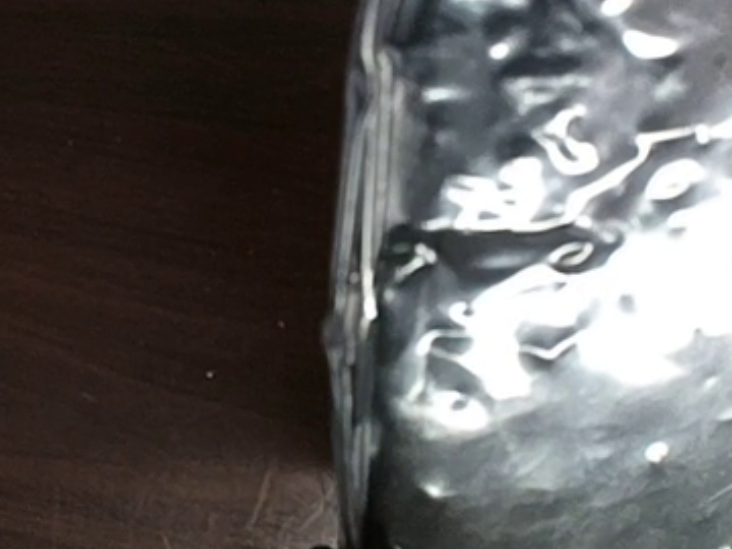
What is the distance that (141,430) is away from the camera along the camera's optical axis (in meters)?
0.199

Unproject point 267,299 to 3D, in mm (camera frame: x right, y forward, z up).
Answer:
(-29, 198, -7)

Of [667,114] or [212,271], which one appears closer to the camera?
[667,114]

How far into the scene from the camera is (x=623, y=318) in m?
0.106

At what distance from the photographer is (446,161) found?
3.82 inches

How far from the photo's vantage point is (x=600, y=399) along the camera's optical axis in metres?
0.107

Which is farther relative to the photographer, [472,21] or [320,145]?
[320,145]

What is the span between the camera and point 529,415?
0.104 meters

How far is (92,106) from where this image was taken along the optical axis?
0.185 meters

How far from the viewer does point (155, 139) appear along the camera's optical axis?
188mm

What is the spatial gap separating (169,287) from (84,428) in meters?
0.053

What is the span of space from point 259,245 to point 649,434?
0.123 m

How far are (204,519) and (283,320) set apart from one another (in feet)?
0.231

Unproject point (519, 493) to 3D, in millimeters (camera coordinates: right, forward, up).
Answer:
(25, 105, -35)

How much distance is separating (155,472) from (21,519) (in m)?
0.052

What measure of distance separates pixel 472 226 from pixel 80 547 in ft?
0.587

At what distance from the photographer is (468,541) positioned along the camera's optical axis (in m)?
0.104

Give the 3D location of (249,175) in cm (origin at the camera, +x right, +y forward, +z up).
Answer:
(-3.4, 19.3, 2.8)

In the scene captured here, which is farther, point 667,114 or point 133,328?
point 133,328

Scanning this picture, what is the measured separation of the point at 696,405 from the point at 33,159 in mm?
183

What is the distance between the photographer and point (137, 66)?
0.185 meters
